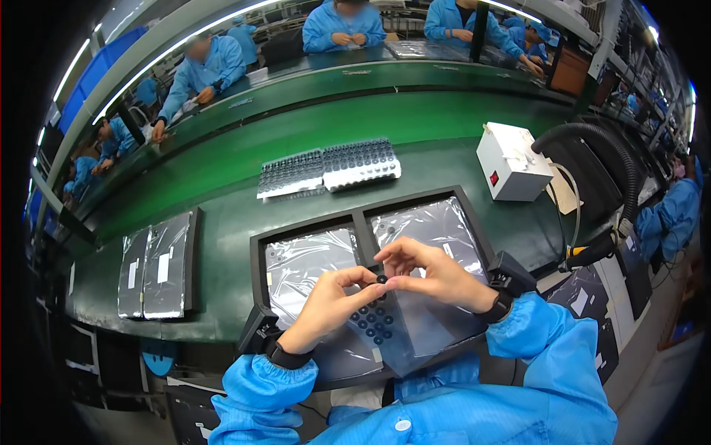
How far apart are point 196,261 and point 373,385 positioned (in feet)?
1.658

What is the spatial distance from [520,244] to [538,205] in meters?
0.140

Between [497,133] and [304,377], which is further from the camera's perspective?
[497,133]

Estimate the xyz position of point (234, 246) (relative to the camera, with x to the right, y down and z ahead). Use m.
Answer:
(-0.302, 0.044, 0.434)

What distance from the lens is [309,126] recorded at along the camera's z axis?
2.027ft

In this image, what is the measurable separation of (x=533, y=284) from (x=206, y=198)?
0.715 meters

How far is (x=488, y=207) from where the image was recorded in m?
0.459

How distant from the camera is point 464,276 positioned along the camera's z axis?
0.245 meters

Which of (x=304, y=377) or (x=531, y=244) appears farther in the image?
(x=531, y=244)

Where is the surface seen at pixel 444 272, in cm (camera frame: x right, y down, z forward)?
(8.2, 5.3, 24.6)

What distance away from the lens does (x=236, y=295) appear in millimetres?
389

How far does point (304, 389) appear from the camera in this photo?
8.41 inches

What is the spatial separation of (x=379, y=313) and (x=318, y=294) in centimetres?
9.1

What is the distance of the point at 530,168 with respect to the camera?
37.2 centimetres

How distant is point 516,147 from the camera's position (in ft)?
1.303

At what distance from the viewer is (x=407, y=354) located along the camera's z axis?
309 millimetres

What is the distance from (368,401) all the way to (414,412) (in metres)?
0.231

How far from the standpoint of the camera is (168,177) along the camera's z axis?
564 mm

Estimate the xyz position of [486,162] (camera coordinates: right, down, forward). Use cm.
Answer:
(26.9, -15.0, 47.4)

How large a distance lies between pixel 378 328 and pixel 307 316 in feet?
0.348
